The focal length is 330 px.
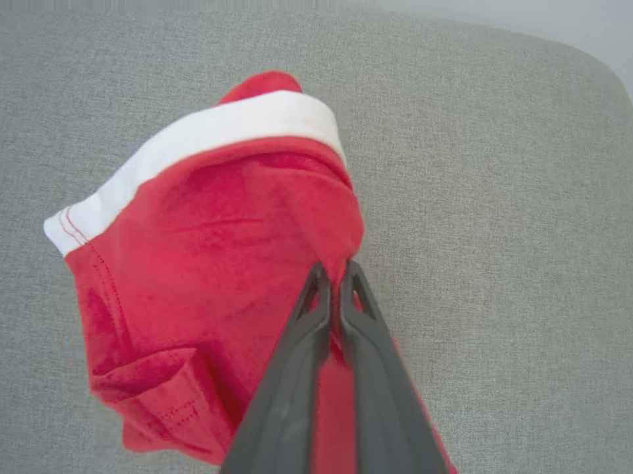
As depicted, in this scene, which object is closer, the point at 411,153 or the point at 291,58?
the point at 411,153

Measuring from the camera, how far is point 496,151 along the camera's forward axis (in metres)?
0.245

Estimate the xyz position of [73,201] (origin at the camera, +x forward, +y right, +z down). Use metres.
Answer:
(0.212, -0.152, -0.023)

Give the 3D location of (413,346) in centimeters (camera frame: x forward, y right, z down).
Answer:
(20.3, 6.2, 7.1)

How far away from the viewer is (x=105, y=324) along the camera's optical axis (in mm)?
160

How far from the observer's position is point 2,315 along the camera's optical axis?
0.196 m

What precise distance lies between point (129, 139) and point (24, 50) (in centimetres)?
12.2

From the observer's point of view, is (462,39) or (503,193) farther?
(462,39)

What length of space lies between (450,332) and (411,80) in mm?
201

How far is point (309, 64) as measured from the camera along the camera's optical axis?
25.7 centimetres

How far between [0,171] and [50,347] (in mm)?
119

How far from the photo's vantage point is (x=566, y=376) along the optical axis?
0.673ft

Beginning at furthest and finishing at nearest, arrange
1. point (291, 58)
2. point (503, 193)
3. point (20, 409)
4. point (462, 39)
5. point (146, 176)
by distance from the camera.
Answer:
point (462, 39), point (291, 58), point (503, 193), point (20, 409), point (146, 176)

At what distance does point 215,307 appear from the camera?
144mm

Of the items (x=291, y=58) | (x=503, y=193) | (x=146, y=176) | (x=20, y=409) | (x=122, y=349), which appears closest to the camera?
(x=146, y=176)

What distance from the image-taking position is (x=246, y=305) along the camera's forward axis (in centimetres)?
14.3

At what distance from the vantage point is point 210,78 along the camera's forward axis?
0.807 feet

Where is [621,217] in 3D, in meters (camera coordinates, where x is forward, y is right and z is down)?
(0.246, 0.259, -0.017)

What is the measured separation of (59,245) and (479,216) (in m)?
0.251

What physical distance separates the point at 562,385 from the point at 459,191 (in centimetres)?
15.3

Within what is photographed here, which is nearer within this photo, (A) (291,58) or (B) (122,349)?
(B) (122,349)

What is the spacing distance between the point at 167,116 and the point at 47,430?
20.4 centimetres

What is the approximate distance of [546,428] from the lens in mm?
196
